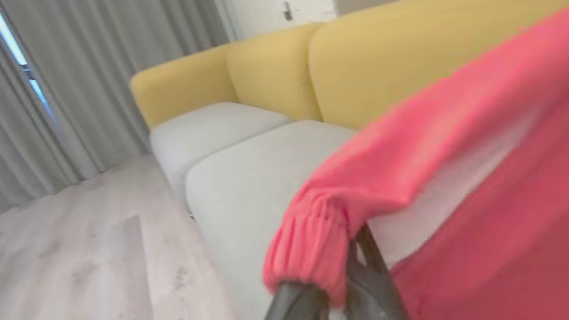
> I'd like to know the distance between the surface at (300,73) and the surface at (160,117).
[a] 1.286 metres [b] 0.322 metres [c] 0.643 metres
a
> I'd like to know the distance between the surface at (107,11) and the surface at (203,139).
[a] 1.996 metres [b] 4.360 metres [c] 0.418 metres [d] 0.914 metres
a
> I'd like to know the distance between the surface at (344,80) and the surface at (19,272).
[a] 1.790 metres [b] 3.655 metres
a
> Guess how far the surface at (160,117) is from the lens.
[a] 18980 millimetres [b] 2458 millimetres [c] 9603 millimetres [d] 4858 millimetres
b
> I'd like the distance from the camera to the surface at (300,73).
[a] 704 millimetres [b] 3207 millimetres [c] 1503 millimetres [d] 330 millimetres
c
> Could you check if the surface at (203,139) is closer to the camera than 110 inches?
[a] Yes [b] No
a
